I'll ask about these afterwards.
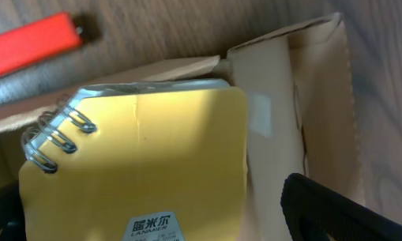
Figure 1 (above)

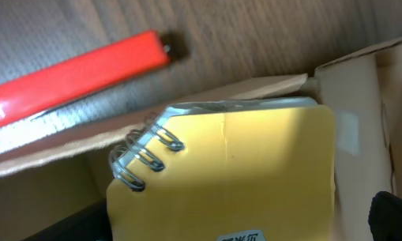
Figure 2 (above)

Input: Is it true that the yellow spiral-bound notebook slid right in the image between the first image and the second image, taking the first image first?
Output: yes
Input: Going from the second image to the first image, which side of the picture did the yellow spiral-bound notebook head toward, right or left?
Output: left
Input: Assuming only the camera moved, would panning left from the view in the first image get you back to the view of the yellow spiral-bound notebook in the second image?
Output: yes
